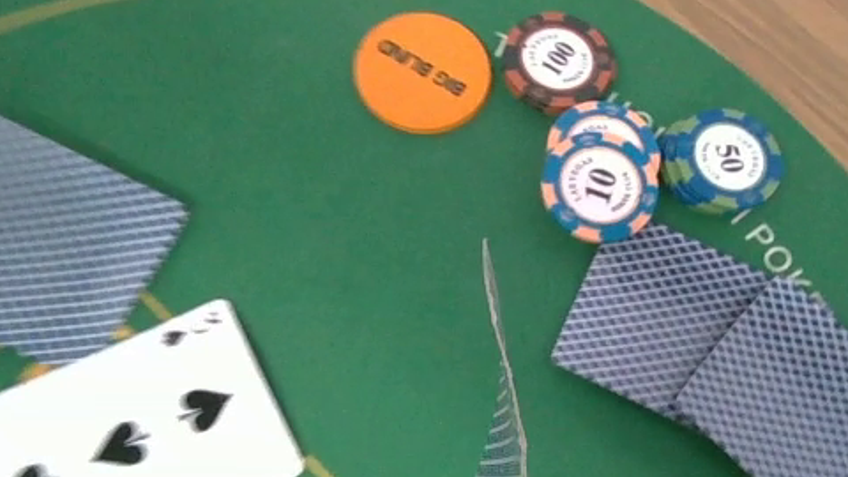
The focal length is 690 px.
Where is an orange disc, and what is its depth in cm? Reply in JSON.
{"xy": [423, 66], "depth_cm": 24.8}
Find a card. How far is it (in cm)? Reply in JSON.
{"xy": [98, 461], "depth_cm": 19.6}
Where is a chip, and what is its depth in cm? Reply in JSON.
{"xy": [560, 64], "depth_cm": 24.9}
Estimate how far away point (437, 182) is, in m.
0.240
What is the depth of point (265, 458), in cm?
20.5
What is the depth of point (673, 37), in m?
0.271
